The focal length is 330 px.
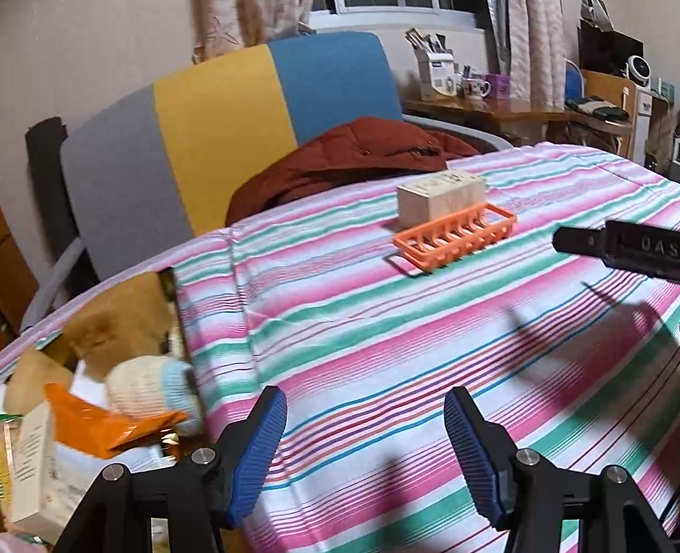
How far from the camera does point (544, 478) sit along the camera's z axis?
0.182 ft

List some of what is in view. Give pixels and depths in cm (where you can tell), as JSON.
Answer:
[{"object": "striped bedspread", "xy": [425, 359], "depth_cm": 20.4}, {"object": "rolled sock", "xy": [152, 385], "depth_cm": 15.1}, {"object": "orange packet", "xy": [102, 425], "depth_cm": 12.0}, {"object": "rust-red jacket", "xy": [361, 156], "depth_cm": 51.3}, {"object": "orange plastic rack", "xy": [454, 241]}, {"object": "cream carton", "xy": [441, 196], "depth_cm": 31.1}]

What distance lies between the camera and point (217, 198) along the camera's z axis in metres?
0.907

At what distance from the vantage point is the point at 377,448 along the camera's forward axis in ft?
0.522

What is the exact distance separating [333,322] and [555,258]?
0.225 meters

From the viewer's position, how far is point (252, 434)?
0.278 ft

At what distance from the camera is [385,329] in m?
0.234

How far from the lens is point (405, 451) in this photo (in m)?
0.154

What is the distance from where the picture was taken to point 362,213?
40.6 cm

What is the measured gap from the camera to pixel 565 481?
5.6 cm

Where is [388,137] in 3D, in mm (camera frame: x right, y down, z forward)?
(78, -239, 518)

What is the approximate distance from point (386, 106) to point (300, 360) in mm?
991

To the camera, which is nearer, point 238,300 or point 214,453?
point 214,453

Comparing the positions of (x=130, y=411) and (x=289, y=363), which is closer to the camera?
(x=130, y=411)

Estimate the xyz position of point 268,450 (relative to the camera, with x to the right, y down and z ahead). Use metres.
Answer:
(-0.024, 0.055, 0.091)

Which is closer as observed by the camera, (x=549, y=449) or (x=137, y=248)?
(x=549, y=449)

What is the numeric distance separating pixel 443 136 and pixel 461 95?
2.754 ft

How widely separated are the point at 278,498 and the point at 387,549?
0.223 ft
